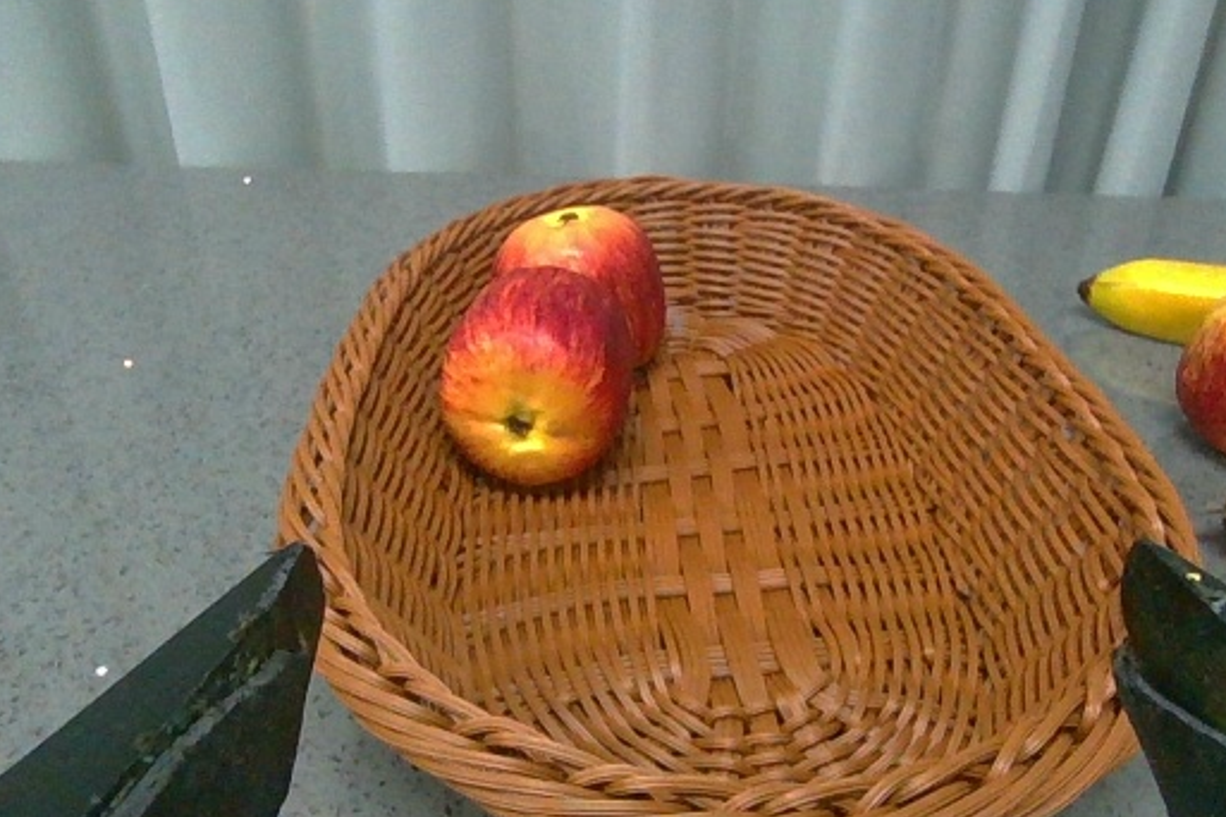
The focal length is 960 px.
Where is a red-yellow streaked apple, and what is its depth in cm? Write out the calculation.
Position in the image: (598, 242)
Endpoints: (527, 222), (666, 310)
Apparent size = sqrt((666 - 527)**2 + (310 - 222)**2) = 165 px
True size ~ 6.6 cm
Distance from the camera = focal length * true size / apparent size = 960 * 6.6 / 165 = 38.4 cm
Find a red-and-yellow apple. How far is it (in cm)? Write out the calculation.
Position in the image: (538, 349)
Endpoints: (537, 268), (537, 483)
Apparent size = 483 - 268 = 215 px
True size ~ 7.4 cm
Distance from the camera = focal length * true size / apparent size = 960 * 7.4 / 215 = 33.0 cm
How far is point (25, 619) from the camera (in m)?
0.298
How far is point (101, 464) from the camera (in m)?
0.369
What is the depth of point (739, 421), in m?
0.379
